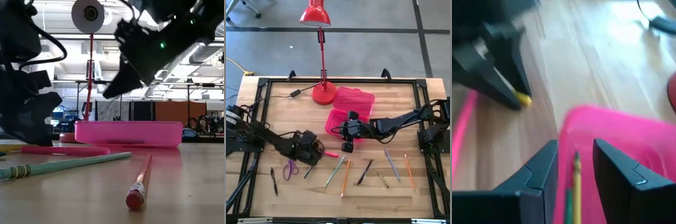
- the pink marker at pixel [452, 147] distance (gripper tips): 14 cm
- the thin pencil at pixel [576, 180] distance from lens: 19 cm
- sideways offset of the thin pencil at pixel [576, 180] from fingertips: 1 cm right
- fingers-to-thin pencil at pixel [576, 180] vertical offset, gripper frame: 7 cm down
